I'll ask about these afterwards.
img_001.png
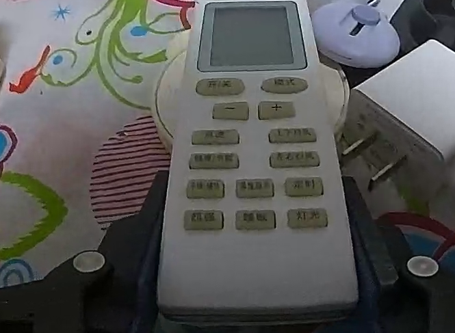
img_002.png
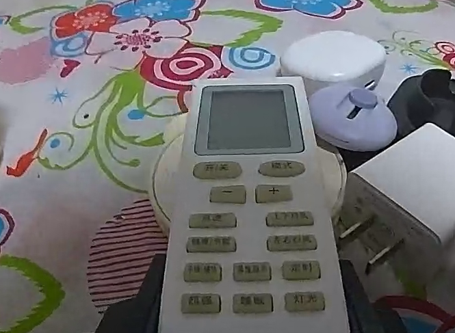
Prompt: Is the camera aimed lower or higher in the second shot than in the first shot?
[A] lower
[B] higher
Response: B

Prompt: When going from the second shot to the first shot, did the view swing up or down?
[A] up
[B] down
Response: B

